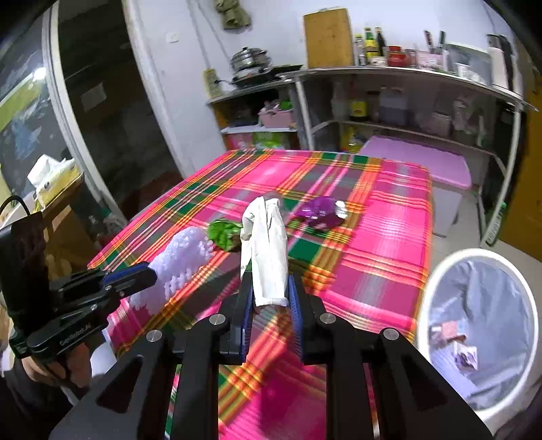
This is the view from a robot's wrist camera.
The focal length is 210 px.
Prompt: The surface at (151, 327) vs the surface at (430, 311): is the first one farther from the camera?
A: Yes
B: No
Response: A

Prompt: How far off is the surface at (193, 181) from whoever took this picture?
A: 21.1 in
B: 40.2 in
Response: A

Prompt: Depth estimate for the surface at (344, 139), please.
A: 27.8 in
B: 9.9 in
C: 46.7 in
D: 16.6 in
Response: C

Prompt: what is distance of the surface at (367, 203) to the camera
A: 7.9 in
B: 11.7 in
C: 17.2 in
D: 25.3 in
Response: B

Prompt: Is the surface at (338, 196) more distant from the camera than 5 in?
A: No
B: Yes
Response: B

Prompt: What's the camera depth reading for the surface at (333, 91)?
A: 39.9 in
B: 23.1 in
Response: A

Prompt: Estimate the distance that separates the surface at (344, 139) and the surface at (338, 196).
A: 41.7 in
B: 77.3 in
C: 12.1 in
D: 22.5 in
Response: A

